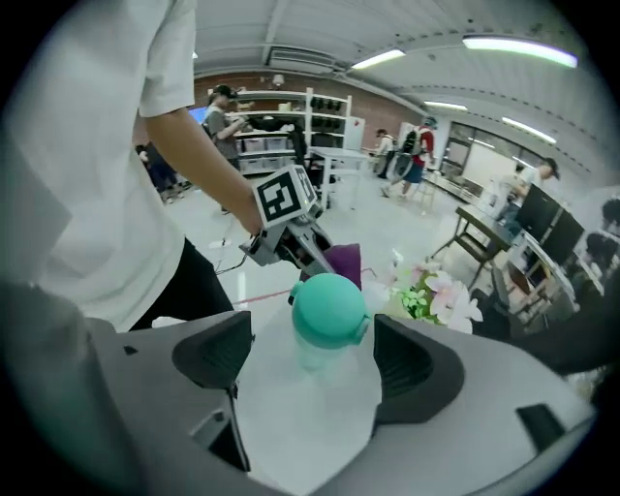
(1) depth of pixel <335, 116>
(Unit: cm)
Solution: 281.1 centimetres
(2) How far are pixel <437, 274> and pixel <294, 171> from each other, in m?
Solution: 0.271 metres
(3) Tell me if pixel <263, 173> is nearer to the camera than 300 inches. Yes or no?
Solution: yes
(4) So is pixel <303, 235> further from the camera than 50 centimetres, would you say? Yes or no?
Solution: no
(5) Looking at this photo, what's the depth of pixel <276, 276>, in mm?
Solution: 1218 millimetres
